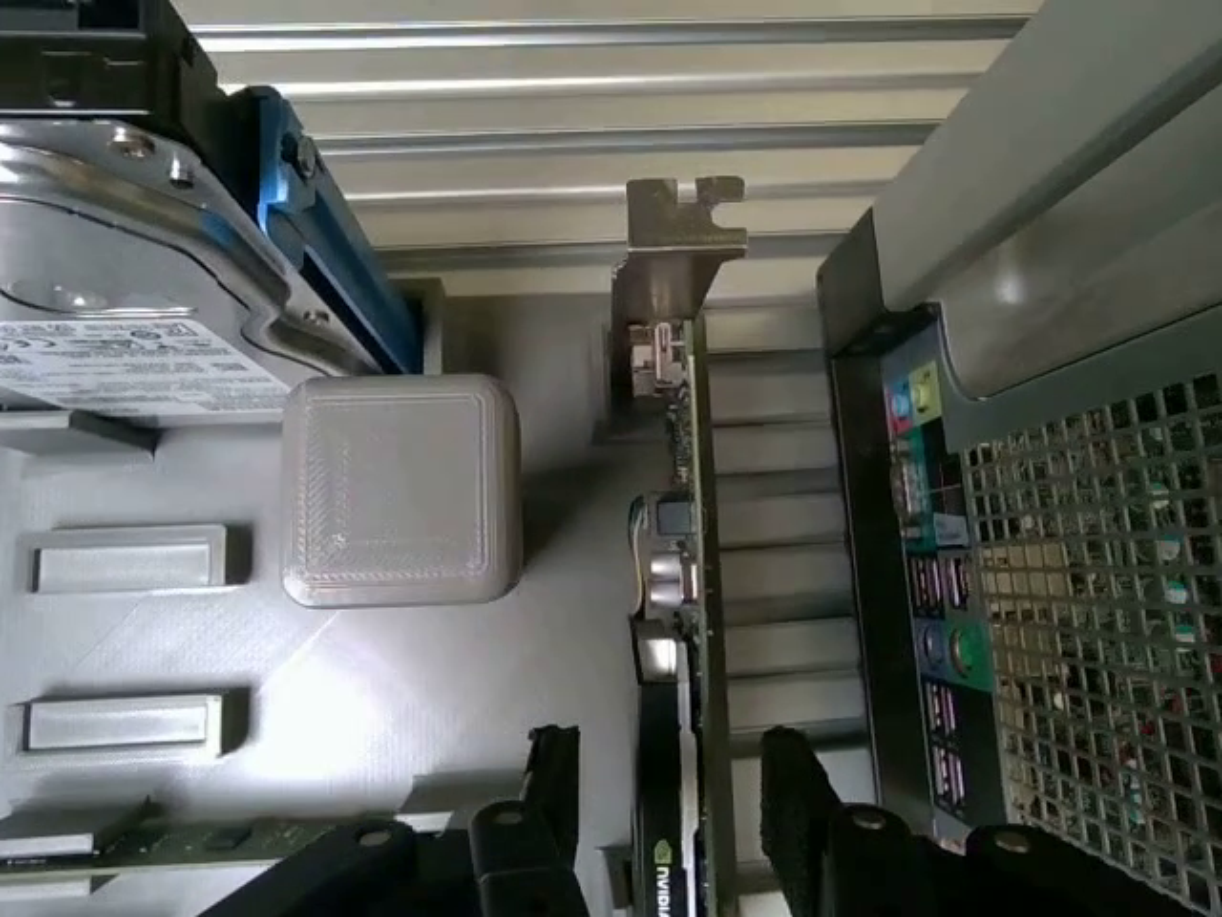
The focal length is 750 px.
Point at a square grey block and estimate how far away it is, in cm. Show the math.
Position in the image: (401, 490)
Edges: (283, 494), (521, 488)
Span in pixels = sqrt((521 - 283)^2 + (494 - 488)^2) = 238 px
True span: about 2.9 cm
Distance = focal length * true span / span in pixels = 750 * 2.9 / 238 = 9.1 cm
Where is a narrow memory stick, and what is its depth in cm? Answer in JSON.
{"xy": [172, 841], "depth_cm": 20.0}
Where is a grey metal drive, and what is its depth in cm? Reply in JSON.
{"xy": [136, 289], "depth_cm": 12.1}
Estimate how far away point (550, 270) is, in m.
0.25
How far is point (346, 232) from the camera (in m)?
0.14
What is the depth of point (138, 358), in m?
0.15
